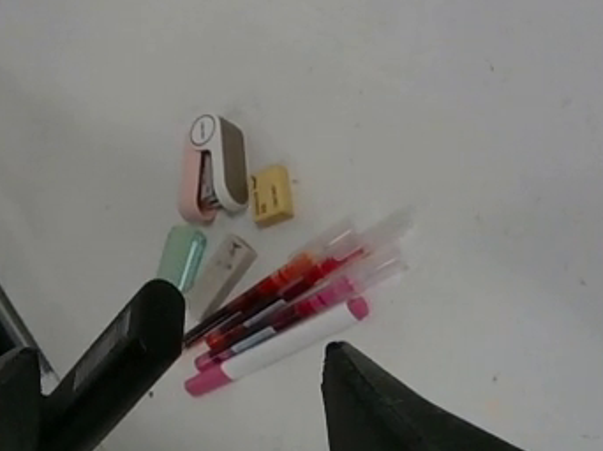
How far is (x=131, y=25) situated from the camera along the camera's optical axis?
556 millimetres

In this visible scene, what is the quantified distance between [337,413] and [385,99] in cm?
29.4

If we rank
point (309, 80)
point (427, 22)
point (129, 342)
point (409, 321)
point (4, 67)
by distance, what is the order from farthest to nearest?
point (4, 67) > point (309, 80) > point (427, 22) > point (409, 321) > point (129, 342)

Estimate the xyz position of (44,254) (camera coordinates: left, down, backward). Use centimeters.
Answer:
(20.3, 2.3, -53.3)

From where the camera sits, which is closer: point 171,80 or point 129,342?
point 129,342

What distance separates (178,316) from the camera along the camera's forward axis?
0.513ft

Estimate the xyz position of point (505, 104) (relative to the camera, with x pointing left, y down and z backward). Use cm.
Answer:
(-10.0, -6.0, -36.7)

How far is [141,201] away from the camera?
49.0cm

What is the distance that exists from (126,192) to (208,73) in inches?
4.10

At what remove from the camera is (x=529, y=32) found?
37.2cm

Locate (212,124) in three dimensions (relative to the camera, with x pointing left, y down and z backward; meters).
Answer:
(0.056, -0.063, -0.435)

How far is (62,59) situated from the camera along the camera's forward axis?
1.960 feet

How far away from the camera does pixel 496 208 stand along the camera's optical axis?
353mm

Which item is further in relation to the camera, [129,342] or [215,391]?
[215,391]

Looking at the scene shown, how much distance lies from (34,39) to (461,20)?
1.360ft

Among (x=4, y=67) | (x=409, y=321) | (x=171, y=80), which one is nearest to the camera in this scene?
(x=409, y=321)

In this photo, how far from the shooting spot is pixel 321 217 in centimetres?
40.5

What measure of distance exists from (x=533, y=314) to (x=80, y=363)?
225 millimetres

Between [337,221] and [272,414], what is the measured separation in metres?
0.114

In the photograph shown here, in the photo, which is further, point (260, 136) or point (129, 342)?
point (260, 136)

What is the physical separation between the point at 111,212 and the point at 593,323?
328mm

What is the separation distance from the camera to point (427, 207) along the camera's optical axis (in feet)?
1.220

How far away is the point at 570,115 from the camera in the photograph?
34.8 centimetres
